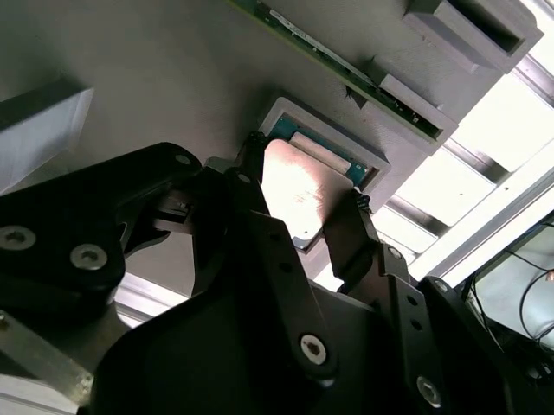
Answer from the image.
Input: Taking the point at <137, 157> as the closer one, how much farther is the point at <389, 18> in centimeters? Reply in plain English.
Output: Roughly 3 cm.
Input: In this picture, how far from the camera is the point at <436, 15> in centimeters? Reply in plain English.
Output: It's 11 cm away.
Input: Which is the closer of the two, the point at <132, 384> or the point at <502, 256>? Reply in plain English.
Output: Pretty sure it's the point at <132, 384>.
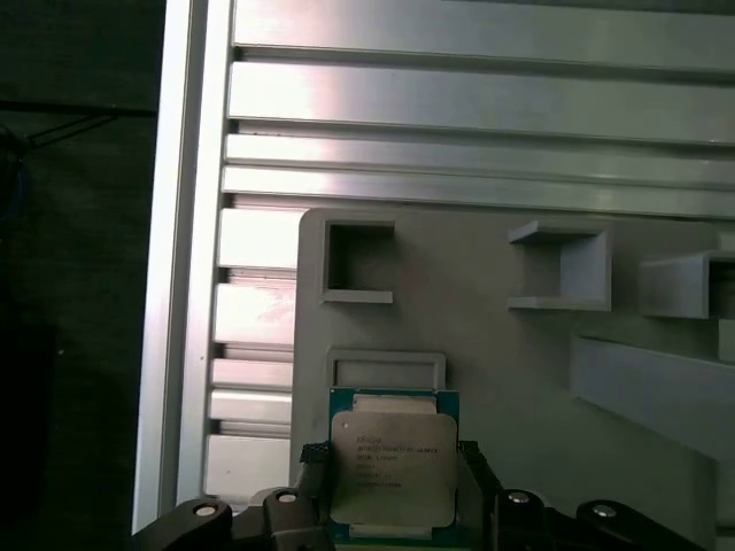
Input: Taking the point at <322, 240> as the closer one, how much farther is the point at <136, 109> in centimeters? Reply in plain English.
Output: Roughly 91 cm.
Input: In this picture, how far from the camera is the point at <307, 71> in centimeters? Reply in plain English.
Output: It's 24 cm away.
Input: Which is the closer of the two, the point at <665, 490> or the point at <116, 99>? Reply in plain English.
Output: Pretty sure it's the point at <665, 490>.
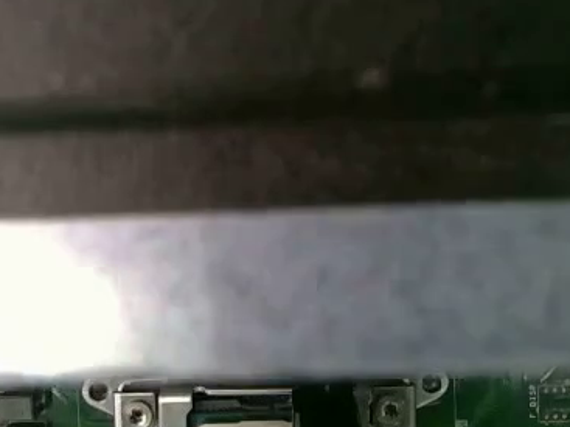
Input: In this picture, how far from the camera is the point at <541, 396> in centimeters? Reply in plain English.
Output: It's 18 cm away.
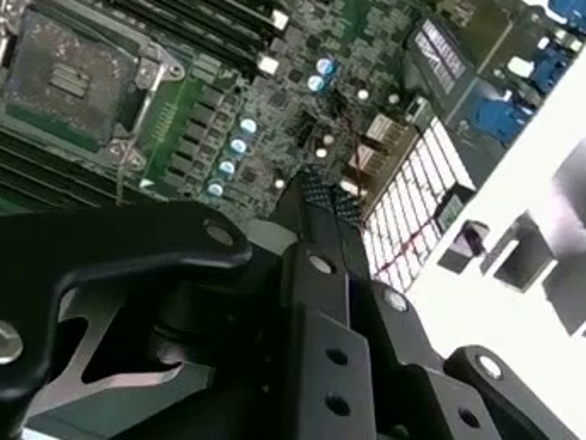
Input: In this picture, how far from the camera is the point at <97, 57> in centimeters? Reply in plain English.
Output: It's 34 cm away.
